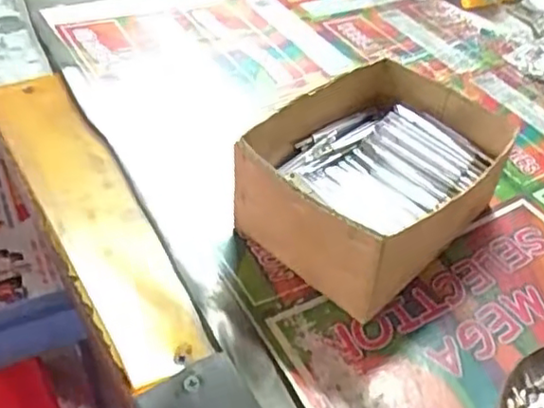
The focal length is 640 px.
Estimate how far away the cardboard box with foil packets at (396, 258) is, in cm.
41.2
